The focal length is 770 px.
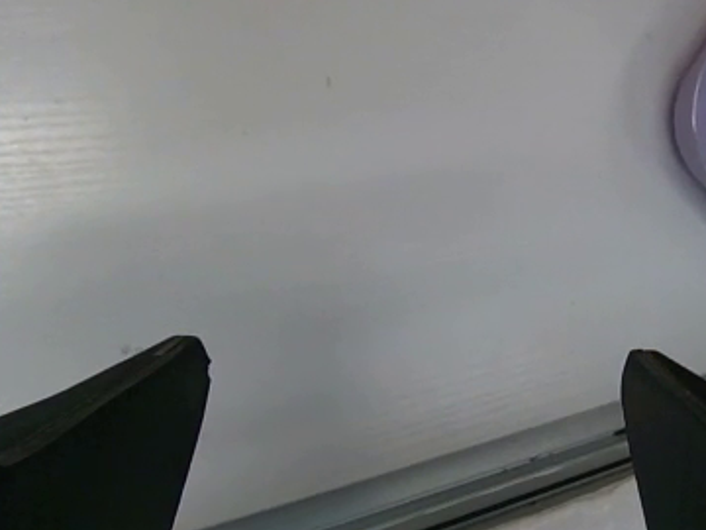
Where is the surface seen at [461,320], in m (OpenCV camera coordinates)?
(0.054, 0.028, 0.377)

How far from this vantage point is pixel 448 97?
0.365 m

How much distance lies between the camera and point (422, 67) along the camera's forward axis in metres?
0.360

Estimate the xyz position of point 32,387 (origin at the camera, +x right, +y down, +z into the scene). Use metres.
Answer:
(-0.124, 0.048, 0.315)

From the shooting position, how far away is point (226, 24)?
12.98 inches

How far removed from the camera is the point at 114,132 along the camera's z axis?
1.045ft

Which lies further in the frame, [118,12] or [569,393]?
[569,393]

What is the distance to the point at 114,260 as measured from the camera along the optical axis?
0.322 meters

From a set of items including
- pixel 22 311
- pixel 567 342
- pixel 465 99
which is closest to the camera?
pixel 22 311

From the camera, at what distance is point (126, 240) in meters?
0.322

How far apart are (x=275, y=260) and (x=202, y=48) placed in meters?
0.093

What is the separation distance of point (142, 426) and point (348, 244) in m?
0.234

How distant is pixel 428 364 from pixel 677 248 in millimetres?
165

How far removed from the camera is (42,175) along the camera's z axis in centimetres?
31.1

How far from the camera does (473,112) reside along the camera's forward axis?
37.1cm

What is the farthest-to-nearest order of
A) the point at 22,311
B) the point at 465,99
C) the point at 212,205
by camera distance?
the point at 465,99
the point at 212,205
the point at 22,311

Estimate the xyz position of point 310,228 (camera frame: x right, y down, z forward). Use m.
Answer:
(-0.018, -0.016, 0.348)

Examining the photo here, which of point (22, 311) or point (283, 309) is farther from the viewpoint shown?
point (283, 309)

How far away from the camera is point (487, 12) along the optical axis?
14.56 inches

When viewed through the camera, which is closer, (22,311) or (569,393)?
(22,311)

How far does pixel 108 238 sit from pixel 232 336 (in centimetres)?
6.4

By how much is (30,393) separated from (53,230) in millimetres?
64

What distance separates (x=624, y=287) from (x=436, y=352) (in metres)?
0.117
